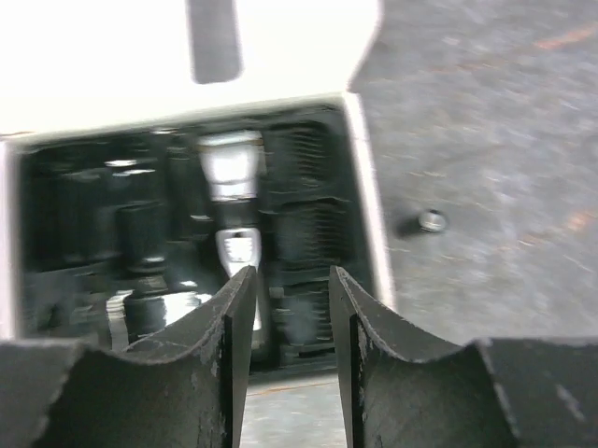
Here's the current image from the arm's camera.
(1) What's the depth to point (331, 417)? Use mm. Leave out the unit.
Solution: 303
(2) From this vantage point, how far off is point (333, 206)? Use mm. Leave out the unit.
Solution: 276
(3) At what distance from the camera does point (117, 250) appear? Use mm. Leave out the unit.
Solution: 280
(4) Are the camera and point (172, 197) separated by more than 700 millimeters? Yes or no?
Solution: No
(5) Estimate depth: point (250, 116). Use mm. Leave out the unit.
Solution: 284
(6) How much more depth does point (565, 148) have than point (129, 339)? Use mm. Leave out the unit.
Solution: 67
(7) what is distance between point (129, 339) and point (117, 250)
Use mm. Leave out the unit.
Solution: 68
